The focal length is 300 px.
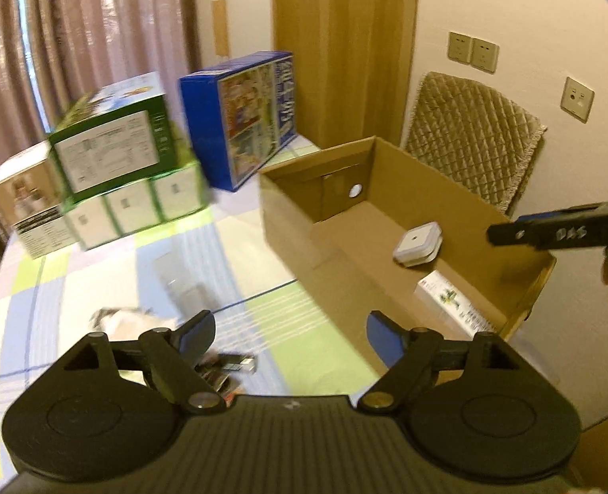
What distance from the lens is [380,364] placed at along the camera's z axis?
29.8 cm

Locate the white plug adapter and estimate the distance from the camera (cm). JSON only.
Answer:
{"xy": [418, 243], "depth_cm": 39.3}

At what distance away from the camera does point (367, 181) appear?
0.51m

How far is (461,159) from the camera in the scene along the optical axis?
759 mm

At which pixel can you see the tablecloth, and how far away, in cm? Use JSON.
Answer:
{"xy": [81, 276], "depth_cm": 39.7}

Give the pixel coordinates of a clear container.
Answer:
[181,276]

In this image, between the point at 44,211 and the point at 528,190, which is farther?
the point at 528,190

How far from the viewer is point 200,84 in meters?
0.41

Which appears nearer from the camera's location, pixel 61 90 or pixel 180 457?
pixel 180 457

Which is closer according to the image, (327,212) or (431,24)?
(327,212)

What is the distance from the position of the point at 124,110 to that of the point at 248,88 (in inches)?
9.13

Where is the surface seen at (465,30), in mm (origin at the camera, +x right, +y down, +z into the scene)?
(481, -625, 594)

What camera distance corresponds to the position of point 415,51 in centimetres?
78.9

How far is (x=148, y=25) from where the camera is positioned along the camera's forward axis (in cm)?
93.9

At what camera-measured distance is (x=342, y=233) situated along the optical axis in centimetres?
48.0

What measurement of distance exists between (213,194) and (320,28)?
51.0 centimetres

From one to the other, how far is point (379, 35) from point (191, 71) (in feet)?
3.09

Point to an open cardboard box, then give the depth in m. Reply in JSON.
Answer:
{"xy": [300, 245], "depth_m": 0.346}

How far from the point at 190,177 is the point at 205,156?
0.255 ft

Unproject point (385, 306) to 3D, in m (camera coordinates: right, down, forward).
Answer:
(0.069, 0.050, 0.242)

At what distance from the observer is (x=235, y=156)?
522 millimetres
